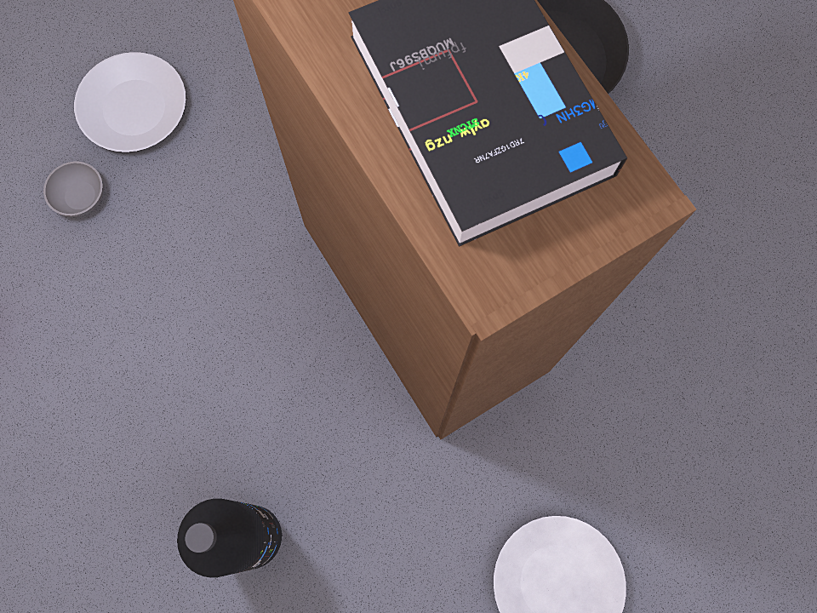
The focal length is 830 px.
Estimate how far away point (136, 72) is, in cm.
136.1
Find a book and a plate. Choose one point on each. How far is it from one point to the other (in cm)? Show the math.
Book: at (486, 106), depth ≈ 60.7 cm
Plate: at (129, 101), depth ≈ 135.2 cm
Gap across the image ≈ 54.6 cm
Depth gap = 135.2 - 60.7 = 74.5 cm
Total distance = √(gap across the image² + depth gap²) = √(54.6² + 74.5²) = 92.4 cm
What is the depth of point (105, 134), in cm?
132.9
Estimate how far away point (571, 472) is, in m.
1.204
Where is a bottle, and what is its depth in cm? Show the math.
Position in the image: (227, 537)
Opposite edges: (220, 498), (237, 572)
Size in pixels = √((237 - 220)² + (572 - 498)²) = 76 px
True size ≈ 8.5 cm
Depth = focal length × true size / size in pixels = 830 × 8.5 / 76 = 92.8 cm
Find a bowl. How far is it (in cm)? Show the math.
Position in the image: (73, 189)
Opposite edges: (73, 162), (73, 216)
Size in pixels = 216 - 162 = 54 px
True size ≈ 8.6 cm
Depth = focal length × true size / size in pixels = 830 × 8.6 / 54 = 132.2 cm
